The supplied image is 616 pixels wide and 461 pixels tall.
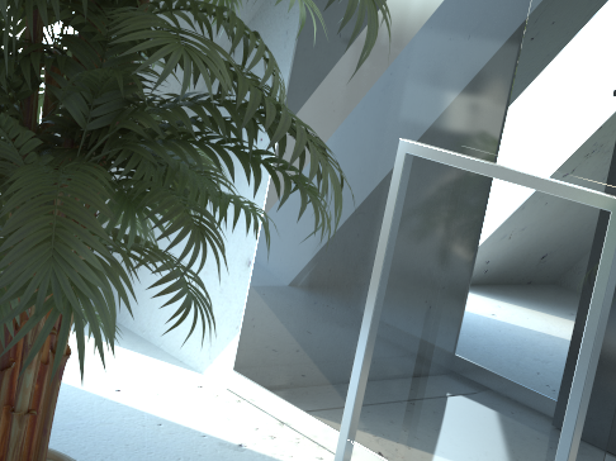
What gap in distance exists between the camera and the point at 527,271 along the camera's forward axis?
2562mm

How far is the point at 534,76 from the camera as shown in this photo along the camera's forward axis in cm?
256

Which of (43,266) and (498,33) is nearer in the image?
(43,266)

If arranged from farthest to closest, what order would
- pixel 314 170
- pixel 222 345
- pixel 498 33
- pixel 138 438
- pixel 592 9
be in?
pixel 222 345 → pixel 138 438 → pixel 498 33 → pixel 592 9 → pixel 314 170

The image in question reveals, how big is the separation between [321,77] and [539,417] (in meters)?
1.10

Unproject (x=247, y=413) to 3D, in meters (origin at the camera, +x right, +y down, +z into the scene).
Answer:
(-0.17, 0.51, 3.17)

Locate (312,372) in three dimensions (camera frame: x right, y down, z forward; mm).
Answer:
(11, 383, 3076)

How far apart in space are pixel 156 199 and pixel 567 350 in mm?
1240

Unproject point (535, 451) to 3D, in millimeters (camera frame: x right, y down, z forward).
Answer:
(503, 487, 2540)

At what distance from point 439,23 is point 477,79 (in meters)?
0.19

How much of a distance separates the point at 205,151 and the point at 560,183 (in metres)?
0.99

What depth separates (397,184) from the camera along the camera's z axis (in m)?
2.69

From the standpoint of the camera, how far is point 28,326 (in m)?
1.35

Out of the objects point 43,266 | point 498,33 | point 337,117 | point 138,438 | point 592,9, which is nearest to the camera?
point 43,266

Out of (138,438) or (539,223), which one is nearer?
(539,223)

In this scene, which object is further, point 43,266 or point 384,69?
point 384,69

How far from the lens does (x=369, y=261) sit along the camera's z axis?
2929 mm

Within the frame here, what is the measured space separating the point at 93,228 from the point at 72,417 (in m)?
1.58

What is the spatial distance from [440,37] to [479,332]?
73 centimetres

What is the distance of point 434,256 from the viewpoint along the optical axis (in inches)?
109

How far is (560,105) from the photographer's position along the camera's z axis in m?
2.50

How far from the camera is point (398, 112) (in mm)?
2864

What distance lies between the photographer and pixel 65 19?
5.56 ft
